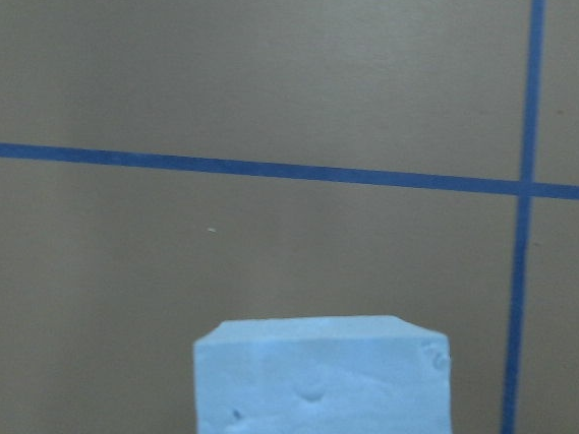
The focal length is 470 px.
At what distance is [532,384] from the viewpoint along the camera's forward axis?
0.321 meters

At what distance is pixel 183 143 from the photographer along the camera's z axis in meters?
0.326

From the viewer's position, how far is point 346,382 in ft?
0.481

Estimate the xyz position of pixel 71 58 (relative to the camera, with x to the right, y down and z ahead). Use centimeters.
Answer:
(-15.4, -11.2, 32.8)

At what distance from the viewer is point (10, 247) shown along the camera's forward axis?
1.032 feet

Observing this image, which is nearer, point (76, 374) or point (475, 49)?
point (76, 374)

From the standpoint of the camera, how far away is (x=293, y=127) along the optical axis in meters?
0.330

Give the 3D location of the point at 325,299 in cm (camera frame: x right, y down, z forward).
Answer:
(2.4, 5.6, 32.0)

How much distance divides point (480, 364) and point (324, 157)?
17.7 cm

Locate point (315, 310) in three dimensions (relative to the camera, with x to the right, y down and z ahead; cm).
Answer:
(1.8, 6.4, 32.0)

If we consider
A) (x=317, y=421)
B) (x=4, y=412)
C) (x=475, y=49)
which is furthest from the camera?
(x=475, y=49)

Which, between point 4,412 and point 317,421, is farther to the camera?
point 4,412

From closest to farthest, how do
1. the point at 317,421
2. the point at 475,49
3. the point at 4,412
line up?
the point at 317,421, the point at 4,412, the point at 475,49

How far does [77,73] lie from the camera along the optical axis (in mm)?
327

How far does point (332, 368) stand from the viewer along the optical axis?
14.7 centimetres

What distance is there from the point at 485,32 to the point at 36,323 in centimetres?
37.4

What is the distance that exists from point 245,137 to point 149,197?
79 mm

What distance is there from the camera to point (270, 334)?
5.92 inches

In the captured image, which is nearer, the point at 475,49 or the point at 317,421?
the point at 317,421

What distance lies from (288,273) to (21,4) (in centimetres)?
27.0

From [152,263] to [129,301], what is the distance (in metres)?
0.029

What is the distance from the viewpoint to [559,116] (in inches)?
13.33

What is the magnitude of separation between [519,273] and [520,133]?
0.099 meters
